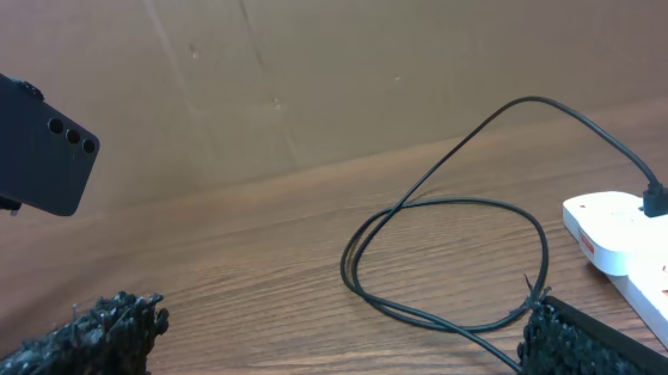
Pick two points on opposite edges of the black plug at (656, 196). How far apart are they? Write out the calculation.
Real size ≈ 2.3 cm
Opposite edges: (656, 183), (656, 215)
Size in pixels = 215 − 183 = 32 px
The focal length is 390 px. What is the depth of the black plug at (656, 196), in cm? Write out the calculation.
Depth = focal length × real size / size in pixels = 390 × 2.3 / 32 = 28.0 cm
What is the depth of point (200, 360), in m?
0.339
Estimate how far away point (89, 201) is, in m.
0.728
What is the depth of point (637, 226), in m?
0.269
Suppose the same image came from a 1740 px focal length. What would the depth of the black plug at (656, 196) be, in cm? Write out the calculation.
Depth = focal length × real size / size in pixels = 1740 × 2.3 / 32 = 125.1 cm
